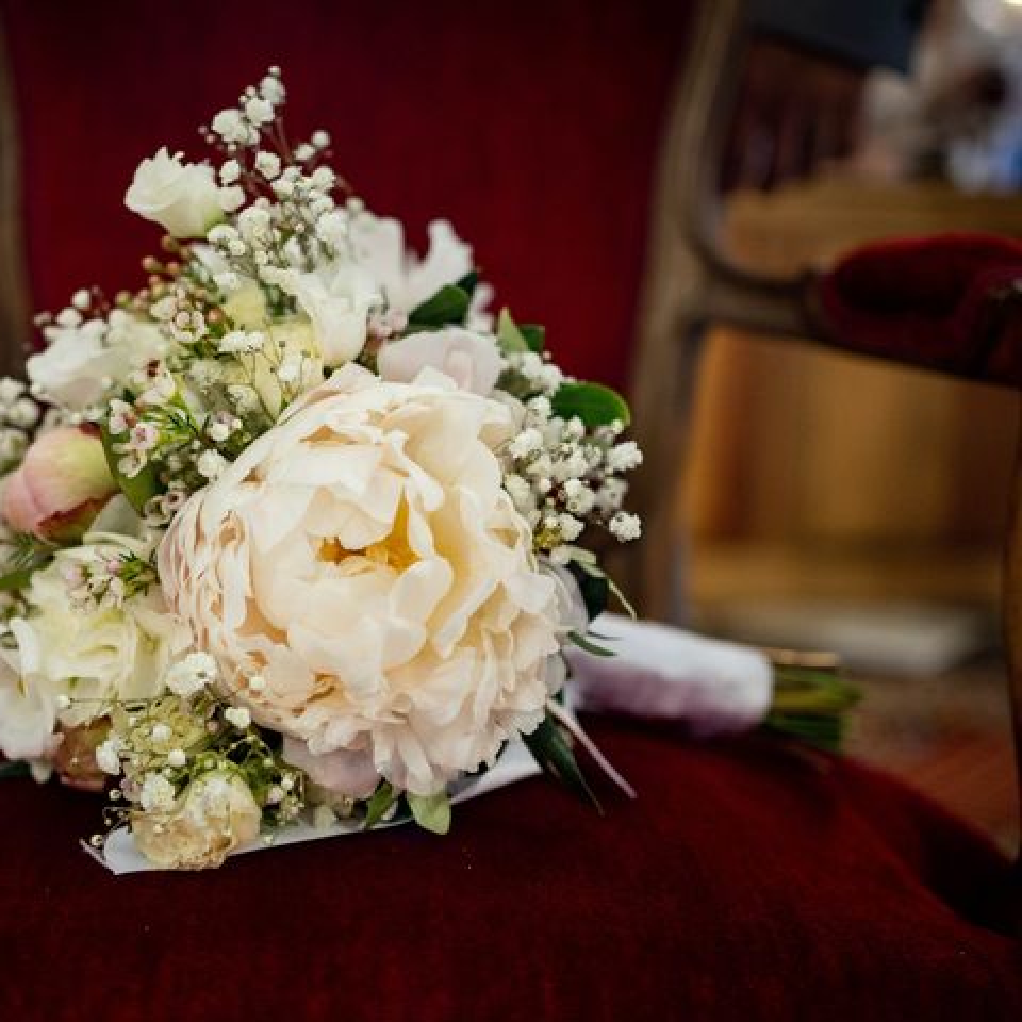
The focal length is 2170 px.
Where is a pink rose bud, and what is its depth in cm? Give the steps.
Position in the image: (58, 484)
Opposite edges: (18, 531), (99, 437)
Span in pixels = √((99 - 18)² + (531 - 437)²) = 124 px
Physical span ≈ 4.0 cm
Depth = focal length · physical span / span in pixels = 2170 · 4.0 / 124 = 70.0 cm
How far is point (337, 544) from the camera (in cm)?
64.1
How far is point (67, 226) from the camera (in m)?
0.995
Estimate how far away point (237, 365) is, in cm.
68.9
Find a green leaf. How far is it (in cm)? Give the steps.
Position in the image: (561, 759)
Opposite edges: (537, 729), (603, 814)
Span in pixels = √((603 - 537)² + (814 - 729)²) = 108 px
Physical span ≈ 3.5 cm
Depth = focal length · physical span / span in pixels = 2170 · 3.5 / 108 = 70.3 cm
